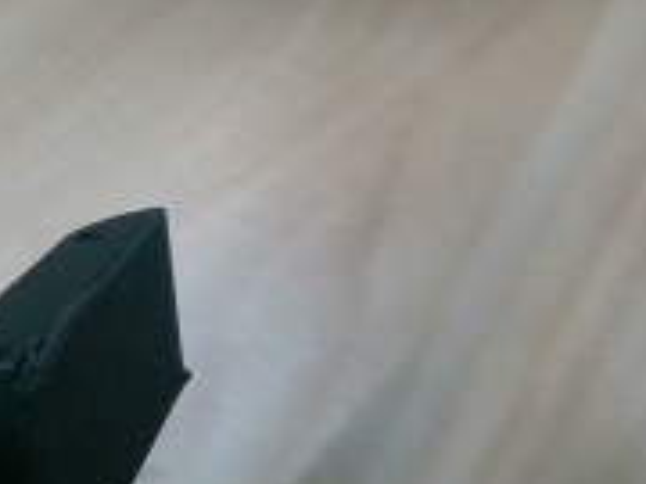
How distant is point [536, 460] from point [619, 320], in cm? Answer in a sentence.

Measured in 3D, the distance from point [619, 320] to point [536, 460] is 3.1 centimeters.

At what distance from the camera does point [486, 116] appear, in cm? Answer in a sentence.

From the viewpoint of this photo, point [486, 116] is 16.4 centimeters away.

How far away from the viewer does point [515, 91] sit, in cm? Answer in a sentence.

The depth of point [515, 91] is 16.6 centimeters.

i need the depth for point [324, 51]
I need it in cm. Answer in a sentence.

Point [324, 51] is at a depth of 17.8 centimeters.

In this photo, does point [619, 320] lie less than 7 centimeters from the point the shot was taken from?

Nope

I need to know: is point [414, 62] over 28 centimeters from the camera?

Nope

